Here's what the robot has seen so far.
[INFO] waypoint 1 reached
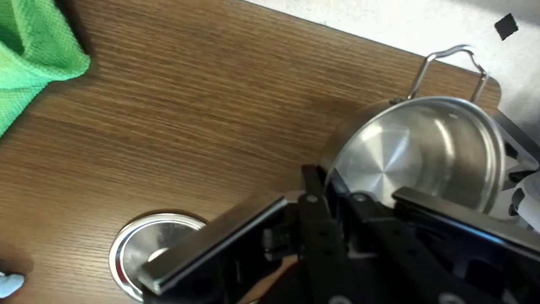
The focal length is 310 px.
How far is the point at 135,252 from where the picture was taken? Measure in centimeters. 25.2 centimeters
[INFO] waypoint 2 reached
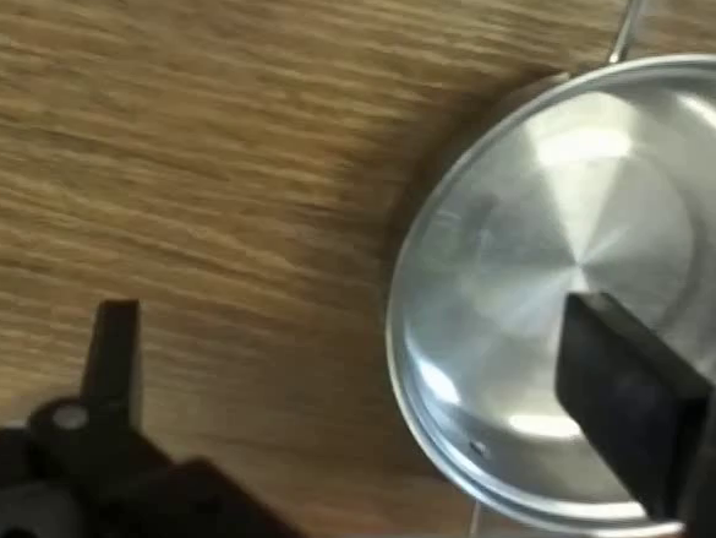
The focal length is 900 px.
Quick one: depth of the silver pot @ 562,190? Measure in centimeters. 19.9 centimeters
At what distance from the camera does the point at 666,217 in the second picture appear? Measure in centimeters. 20.5 centimeters
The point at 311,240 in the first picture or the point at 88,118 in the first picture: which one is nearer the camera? the point at 311,240 in the first picture
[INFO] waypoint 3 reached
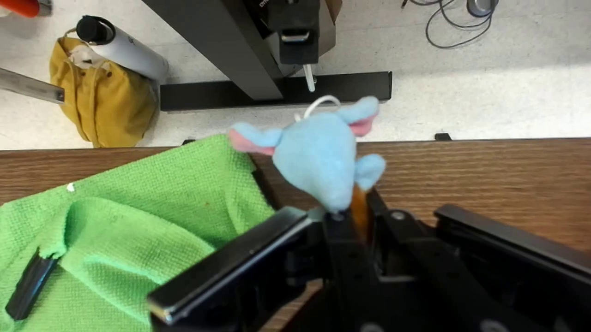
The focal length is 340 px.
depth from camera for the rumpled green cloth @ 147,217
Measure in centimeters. 19.8 centimeters
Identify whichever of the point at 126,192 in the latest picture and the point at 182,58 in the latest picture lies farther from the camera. the point at 182,58 in the latest picture
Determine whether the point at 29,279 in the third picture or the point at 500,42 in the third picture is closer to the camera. the point at 29,279 in the third picture
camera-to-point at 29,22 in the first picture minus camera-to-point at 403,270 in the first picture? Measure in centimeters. 9.7 centimeters
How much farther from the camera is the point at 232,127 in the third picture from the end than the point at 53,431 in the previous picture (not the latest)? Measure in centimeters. 11.5 centimeters
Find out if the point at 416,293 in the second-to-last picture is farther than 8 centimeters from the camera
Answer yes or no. yes
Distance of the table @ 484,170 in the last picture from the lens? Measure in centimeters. 18.9 centimeters
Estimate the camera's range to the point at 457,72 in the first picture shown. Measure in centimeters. 22.0 centimeters
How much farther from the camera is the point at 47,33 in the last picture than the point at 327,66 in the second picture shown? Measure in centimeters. 84.1 centimeters
